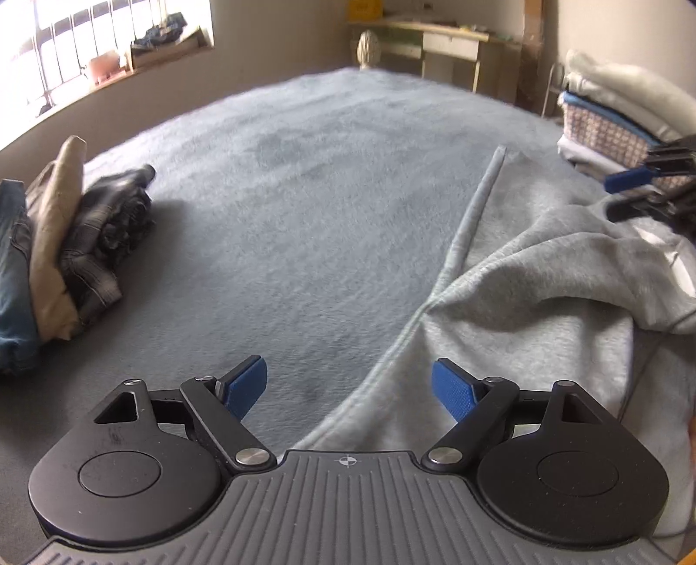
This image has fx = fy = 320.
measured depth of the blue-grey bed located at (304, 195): 346 mm.
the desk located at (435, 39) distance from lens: 1074 mm.
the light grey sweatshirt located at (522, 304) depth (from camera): 217 mm.
